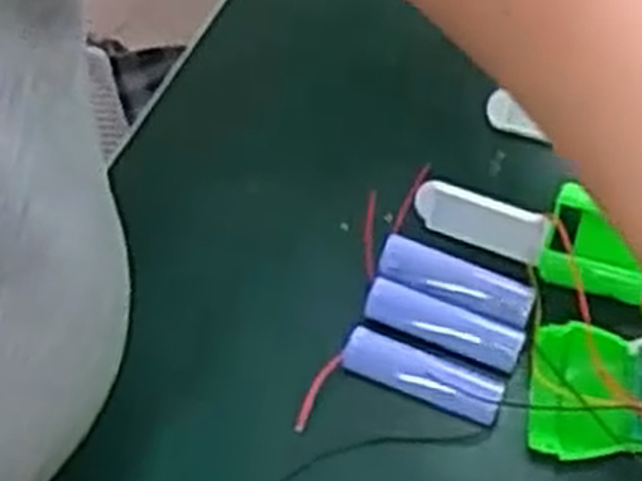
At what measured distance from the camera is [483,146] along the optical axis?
0.51 m

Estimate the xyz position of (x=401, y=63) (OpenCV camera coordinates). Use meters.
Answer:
(0.035, -0.078, 0.517)

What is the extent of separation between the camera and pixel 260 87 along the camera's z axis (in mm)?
532

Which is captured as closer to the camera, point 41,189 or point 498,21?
point 41,189

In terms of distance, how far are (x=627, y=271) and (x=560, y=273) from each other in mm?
27

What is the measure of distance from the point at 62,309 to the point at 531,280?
21.4 cm

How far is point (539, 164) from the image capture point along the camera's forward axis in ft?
1.67

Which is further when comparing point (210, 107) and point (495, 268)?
point (210, 107)

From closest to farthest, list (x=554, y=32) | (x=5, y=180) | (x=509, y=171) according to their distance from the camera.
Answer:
1. (x=5, y=180)
2. (x=554, y=32)
3. (x=509, y=171)

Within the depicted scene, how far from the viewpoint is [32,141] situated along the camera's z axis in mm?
305

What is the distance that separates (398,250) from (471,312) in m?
0.04

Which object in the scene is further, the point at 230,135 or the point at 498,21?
the point at 230,135

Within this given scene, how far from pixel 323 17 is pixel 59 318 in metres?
0.23

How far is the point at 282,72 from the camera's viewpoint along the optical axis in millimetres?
529

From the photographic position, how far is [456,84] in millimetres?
512

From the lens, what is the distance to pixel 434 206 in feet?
1.62

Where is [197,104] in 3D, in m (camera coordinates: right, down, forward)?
(-0.054, -0.061, 0.538)

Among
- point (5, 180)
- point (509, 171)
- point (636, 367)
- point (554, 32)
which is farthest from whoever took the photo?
point (509, 171)

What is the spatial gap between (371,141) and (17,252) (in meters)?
0.24

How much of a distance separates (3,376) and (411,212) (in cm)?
21.9

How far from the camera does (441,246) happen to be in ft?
1.60

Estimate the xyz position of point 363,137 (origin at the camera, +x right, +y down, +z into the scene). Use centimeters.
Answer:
(1.9, -4.6, 52.8)

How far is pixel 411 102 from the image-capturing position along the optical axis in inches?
20.47
